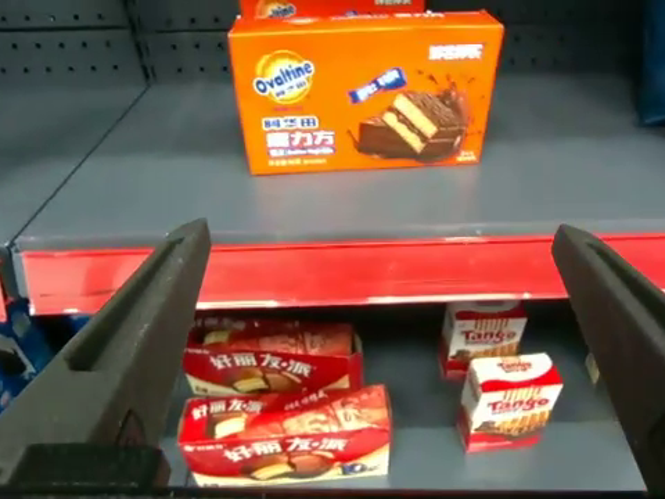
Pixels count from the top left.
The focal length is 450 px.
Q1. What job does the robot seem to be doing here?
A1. Picking or stocking boxed snacks on shelves

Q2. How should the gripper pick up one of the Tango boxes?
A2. Grip it gently on two opposite sides so the thin cardboard doesn't get crushed.

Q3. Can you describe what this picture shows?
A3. A two-jawed gripper faces grey store shelves with a red edge strip, holding boxed snacks on the upper and lower levels.

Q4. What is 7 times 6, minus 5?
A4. 37

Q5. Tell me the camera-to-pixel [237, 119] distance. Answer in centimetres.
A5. Roughly 42.3 centimeters from the viewpoint.

